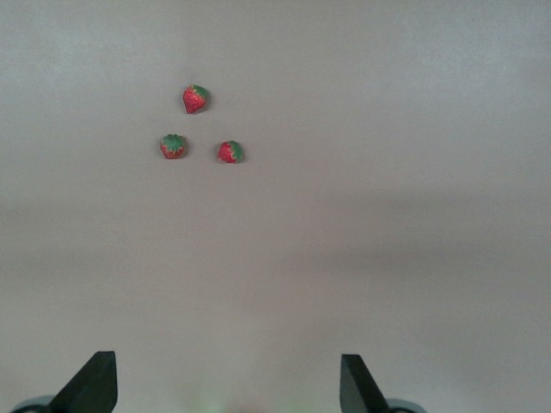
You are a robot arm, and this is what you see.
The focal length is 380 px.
Compute the lateral displacement of the strawberry at (194, 96) from the center of the fingertips.
(a) right by 0.069 m
(b) left by 0.069 m
-> (b) left by 0.069 m
Along the gripper's pointing direction, how far is the fingertip plane from the strawberry at (194, 96)?
(a) 0.366 m
(b) 0.555 m
(c) 0.241 m
(d) 0.843 m
-> (a) 0.366 m
